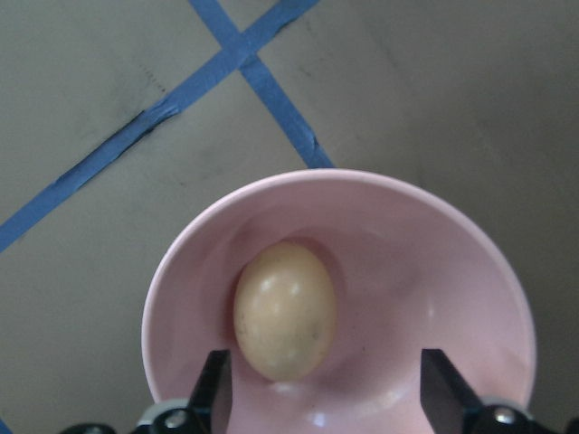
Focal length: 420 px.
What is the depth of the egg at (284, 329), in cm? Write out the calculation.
Physical size ≈ 5.7 cm
Edges: (284, 241), (284, 381)
Apparent size = 381 − 241 = 140 px
Distance from the camera = focal length × physical size / apparent size = 420 × 5.7 / 140 = 17.1 cm
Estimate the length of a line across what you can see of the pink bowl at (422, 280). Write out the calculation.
Physical size ≈ 12.7 cm
Edges: (147, 301), (526, 301)
Apparent size = 526 − 147 = 379 px
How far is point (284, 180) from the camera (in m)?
0.13
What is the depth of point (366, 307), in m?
0.19
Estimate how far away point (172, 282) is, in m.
0.15
